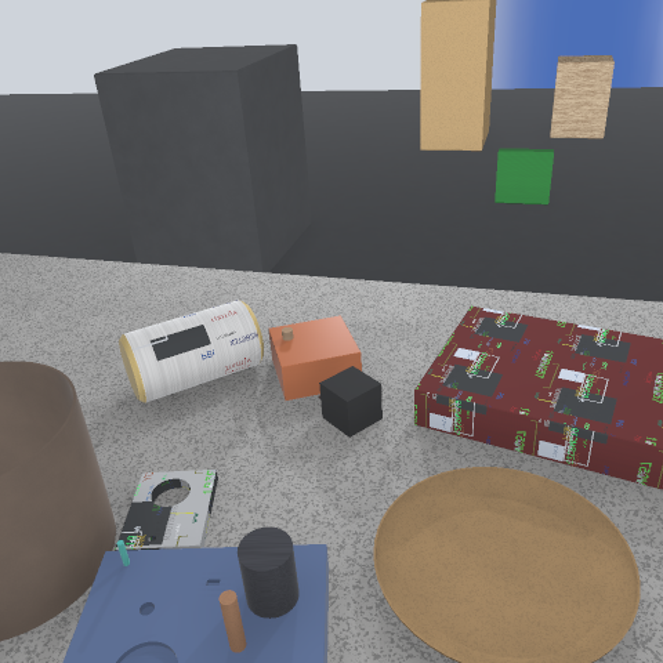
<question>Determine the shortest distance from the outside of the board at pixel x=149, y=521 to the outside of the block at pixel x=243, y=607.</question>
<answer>Approximately 14mm</answer>
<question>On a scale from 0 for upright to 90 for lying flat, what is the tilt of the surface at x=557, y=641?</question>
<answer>Approximately 90°</answer>
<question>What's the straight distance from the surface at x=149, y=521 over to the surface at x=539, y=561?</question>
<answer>Approximately 268mm</answer>
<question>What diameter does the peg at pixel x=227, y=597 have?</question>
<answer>Approximately 9mm</answer>
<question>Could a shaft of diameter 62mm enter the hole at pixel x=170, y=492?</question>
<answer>No</answer>
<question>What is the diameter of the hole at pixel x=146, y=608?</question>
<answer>Approximately 9mm</answer>
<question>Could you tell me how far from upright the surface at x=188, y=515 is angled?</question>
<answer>Approximately 90°</answer>
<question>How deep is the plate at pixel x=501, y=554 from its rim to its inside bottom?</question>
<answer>Approximately 12mm</answer>
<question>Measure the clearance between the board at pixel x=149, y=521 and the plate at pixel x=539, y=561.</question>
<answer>Approximately 119mm</answer>
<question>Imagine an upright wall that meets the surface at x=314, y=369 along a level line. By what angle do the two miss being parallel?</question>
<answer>Approximately 1°</answer>
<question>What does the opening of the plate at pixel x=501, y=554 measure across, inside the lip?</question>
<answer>Approximately 159mm</answer>
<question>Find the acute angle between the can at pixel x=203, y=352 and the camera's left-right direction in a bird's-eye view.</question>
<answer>Approximately 29°</answer>
